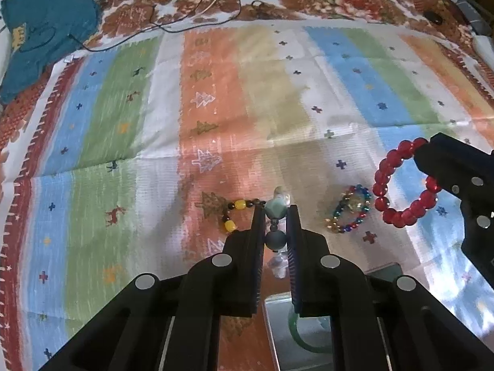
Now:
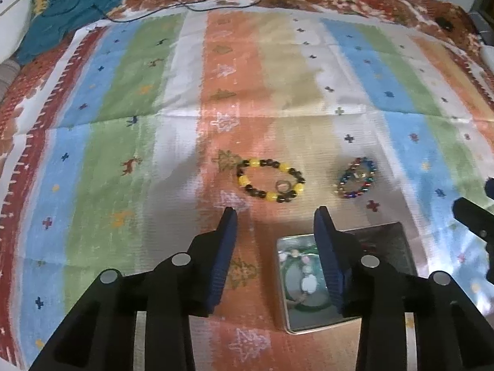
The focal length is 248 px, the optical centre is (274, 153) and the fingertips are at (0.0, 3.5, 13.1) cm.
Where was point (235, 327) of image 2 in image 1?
out of view
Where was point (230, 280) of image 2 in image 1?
[225, 331]
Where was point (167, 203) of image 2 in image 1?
[155, 256]
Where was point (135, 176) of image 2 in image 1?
[121, 228]
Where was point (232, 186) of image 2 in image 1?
[219, 233]
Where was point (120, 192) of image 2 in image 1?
[109, 245]
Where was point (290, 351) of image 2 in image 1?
out of view
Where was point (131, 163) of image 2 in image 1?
[115, 212]
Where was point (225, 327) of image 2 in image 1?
out of view
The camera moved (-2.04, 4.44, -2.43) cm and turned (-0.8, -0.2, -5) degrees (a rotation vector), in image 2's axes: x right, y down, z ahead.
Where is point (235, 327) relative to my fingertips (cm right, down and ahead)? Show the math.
Match in image 1: out of view, so can't triangulate
Depth: about 20.5 cm
Right of the camera: about -4.0 cm
Down from the camera: about 17.7 cm
Offset = (right, down, depth) - fingertips = (-4.0, 17.7, 20.5) - (0.0, 3.5, 13.1) = (-4.0, 14.2, 7.4) cm
Between the fingers? no
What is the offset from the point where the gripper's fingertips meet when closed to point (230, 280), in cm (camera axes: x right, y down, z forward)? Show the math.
Match in image 1: (225, 331)
Lens distortion: too large to triangulate
Depth: about 23.7 cm
Right of the camera: about -4.8 cm
Down from the camera: about 13.4 cm
Offset = (right, down, depth) - fingertips = (-4.8, 13.4, 23.7) - (0.0, 3.5, 13.1) = (-4.8, 9.9, 10.6) cm
Between the fingers? no
